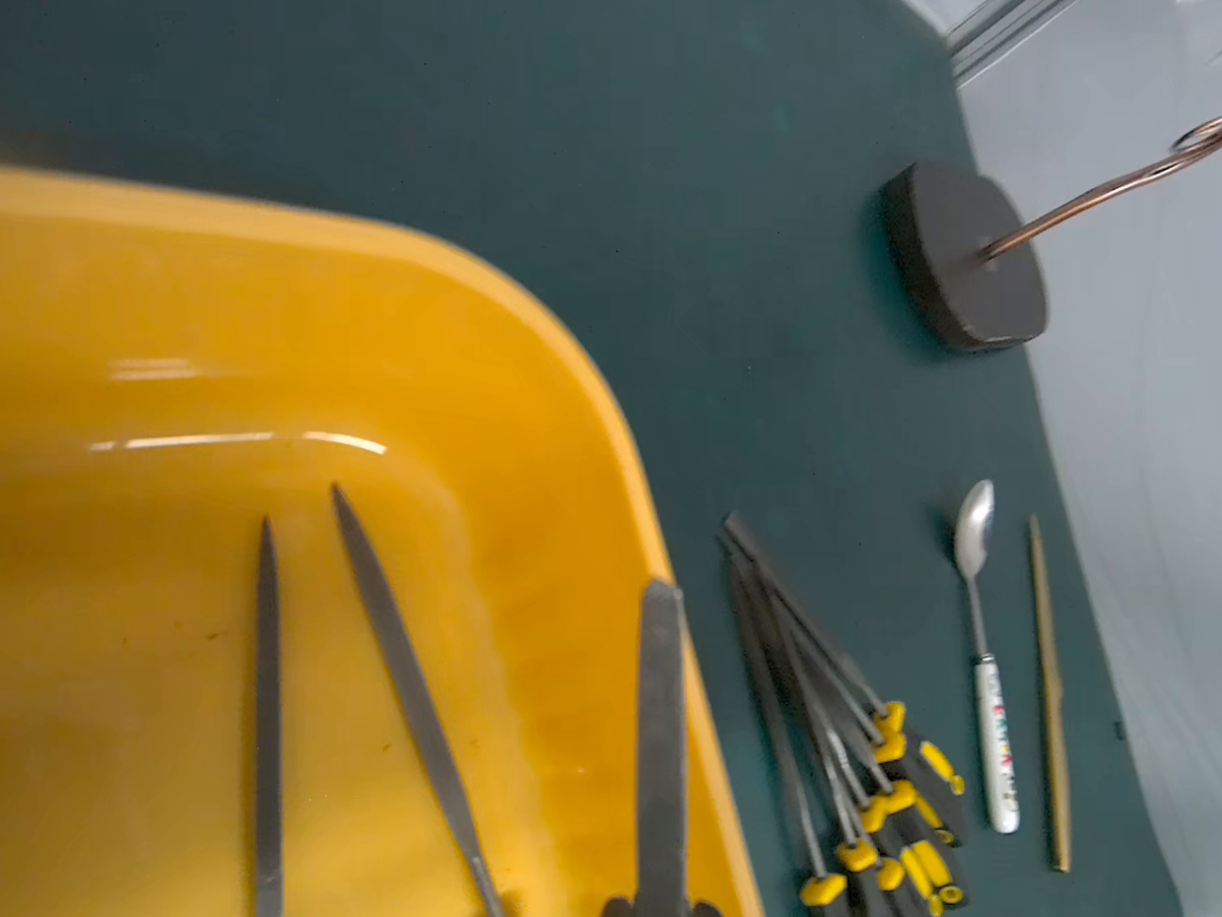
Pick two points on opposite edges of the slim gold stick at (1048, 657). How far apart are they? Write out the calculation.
Real size: about 20.7 cm
Opposite edges: (1039, 529), (1065, 872)
Apparent size = sqrt((1065 - 1039)^2 + (872 - 529)^2) = 344 px
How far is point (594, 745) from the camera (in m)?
0.164
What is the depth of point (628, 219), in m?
0.268
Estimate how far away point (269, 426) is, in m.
0.159
